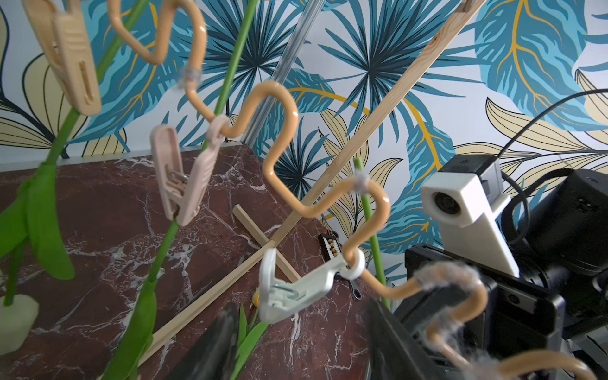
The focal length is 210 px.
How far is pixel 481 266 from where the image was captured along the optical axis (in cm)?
17.0

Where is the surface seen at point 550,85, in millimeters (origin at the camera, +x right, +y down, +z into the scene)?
(566, -223, 487)

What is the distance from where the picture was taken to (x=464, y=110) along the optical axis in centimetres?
56.7

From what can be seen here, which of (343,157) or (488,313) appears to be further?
(343,157)

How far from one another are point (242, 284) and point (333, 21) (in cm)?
74.2

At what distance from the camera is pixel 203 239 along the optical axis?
470 millimetres

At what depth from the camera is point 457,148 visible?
1.951 feet

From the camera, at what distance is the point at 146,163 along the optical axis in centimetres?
51.4

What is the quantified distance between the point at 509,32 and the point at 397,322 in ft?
2.372

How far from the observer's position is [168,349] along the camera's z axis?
12.48 inches

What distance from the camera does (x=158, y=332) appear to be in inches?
11.39

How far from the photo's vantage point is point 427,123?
0.610m

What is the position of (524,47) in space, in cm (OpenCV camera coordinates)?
(51.1, -30.5, 49.0)

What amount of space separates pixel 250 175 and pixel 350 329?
51.6 centimetres

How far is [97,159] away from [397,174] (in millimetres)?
774

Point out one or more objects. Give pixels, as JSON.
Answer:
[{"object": "white clothespin", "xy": [296, 289]}]

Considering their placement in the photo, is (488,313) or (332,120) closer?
(488,313)

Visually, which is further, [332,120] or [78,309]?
[332,120]
